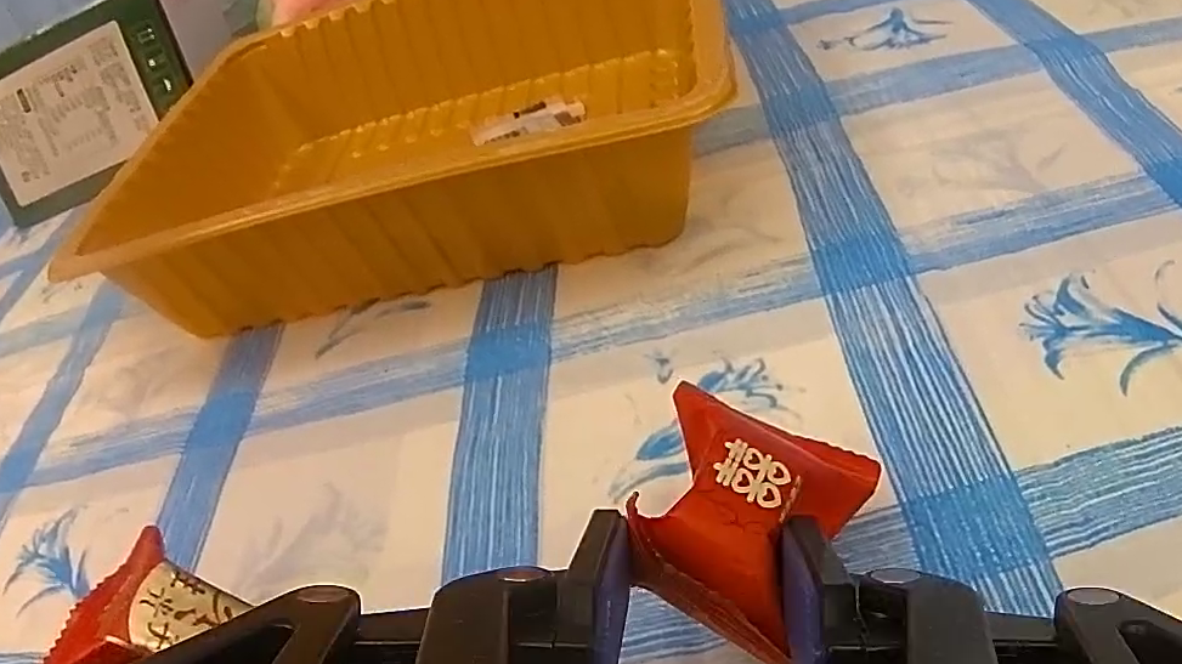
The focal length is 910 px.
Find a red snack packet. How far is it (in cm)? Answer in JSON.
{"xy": [708, 555], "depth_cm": 13.8}
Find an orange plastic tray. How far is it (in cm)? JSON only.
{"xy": [290, 238], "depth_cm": 29.3}
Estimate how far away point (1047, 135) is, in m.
0.317
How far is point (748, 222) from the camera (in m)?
0.316
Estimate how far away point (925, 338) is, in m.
0.250
